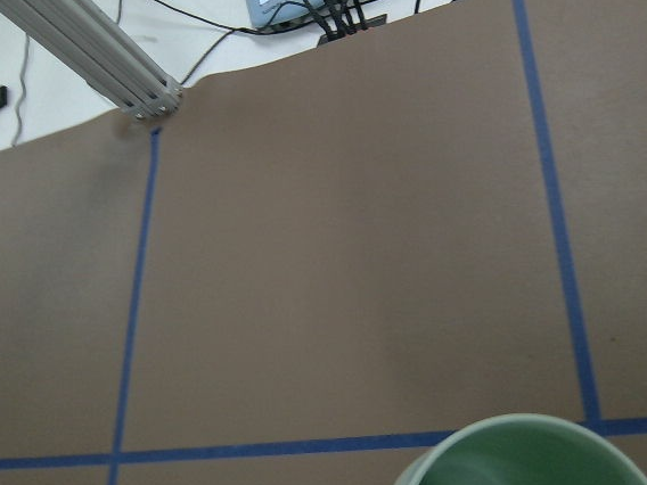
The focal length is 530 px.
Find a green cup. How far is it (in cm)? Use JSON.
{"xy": [514, 469], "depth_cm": 21.5}
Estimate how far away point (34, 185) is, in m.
0.55
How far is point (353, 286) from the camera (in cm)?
42.7
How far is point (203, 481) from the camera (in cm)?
40.2
